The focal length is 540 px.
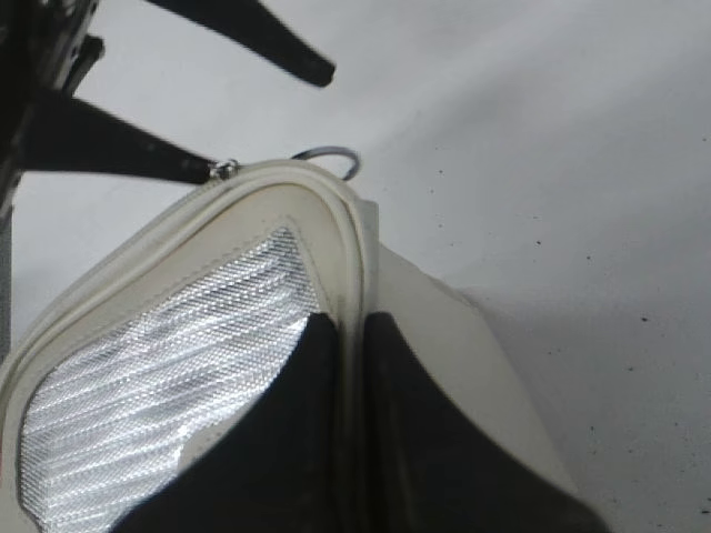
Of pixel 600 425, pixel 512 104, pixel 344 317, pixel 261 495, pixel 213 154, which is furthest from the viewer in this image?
pixel 213 154

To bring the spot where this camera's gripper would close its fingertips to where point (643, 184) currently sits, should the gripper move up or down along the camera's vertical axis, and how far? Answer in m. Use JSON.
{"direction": "up", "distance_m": 0.049}

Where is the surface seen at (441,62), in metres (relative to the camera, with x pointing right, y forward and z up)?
(0.042, 0.272, 0.091)

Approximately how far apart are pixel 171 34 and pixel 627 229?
0.346 metres

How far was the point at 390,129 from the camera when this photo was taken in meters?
0.276

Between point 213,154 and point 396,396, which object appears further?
point 213,154

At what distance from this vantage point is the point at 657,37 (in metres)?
0.221

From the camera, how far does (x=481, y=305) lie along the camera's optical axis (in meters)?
0.224

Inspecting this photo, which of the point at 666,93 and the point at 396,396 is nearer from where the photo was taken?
the point at 396,396

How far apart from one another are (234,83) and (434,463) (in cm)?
32.5

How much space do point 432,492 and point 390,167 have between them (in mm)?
219

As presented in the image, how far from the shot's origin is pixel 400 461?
6.8 centimetres

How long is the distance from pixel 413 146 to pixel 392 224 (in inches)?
1.61

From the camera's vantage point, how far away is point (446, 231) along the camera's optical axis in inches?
9.57

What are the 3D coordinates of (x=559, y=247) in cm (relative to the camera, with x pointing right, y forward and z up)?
(7.9, 21.6, 0.0)

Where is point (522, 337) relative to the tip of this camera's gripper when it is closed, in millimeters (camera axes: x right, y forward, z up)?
(65, 91, -10)

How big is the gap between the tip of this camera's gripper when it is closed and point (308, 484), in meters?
0.058

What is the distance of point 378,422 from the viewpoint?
80 mm

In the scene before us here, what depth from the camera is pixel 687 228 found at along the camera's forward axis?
0.640ft

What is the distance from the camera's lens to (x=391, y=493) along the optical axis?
62 mm

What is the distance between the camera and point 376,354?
9.8 centimetres

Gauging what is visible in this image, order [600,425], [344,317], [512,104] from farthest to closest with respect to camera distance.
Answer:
[512,104] → [600,425] → [344,317]

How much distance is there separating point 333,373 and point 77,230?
1.202 feet

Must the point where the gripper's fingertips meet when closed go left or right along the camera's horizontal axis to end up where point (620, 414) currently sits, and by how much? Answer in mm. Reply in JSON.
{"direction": "right", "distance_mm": 91}

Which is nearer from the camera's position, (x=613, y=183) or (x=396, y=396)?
(x=396, y=396)

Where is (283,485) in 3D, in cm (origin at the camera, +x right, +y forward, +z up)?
(-0.8, 6.3, -2.7)

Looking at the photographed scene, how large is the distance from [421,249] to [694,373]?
0.370ft
